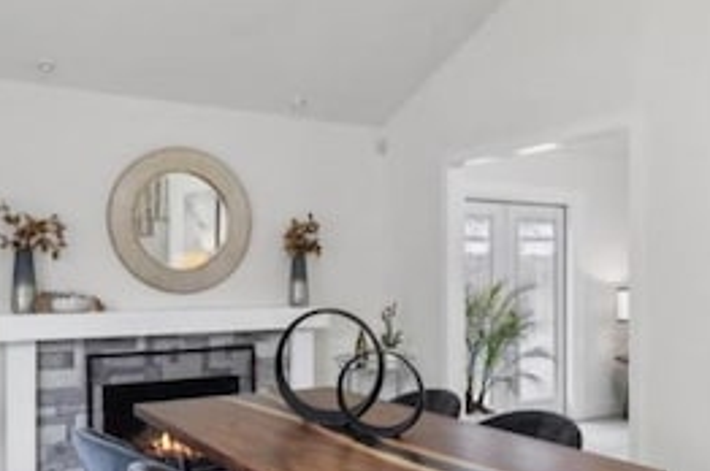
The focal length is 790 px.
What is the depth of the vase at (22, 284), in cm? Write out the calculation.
Endpoints: (26, 247), (22, 314)
Physical size ≈ 35.8 cm
Apparent size = √((26 − 22)² + (314 − 247)²) = 67 px
Distance = focal length × physical size ÷ apparent size = 790 × 35.8 ÷ 67 = 422.1 cm
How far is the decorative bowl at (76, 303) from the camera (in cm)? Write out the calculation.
Endpoints: (40, 301), (103, 301)
Physical size ≈ 34.8 cm
Apparent size = 103 − 40 = 63 px
Distance = focal length × physical size ÷ apparent size = 790 × 34.8 ÷ 63 = 436.4 cm
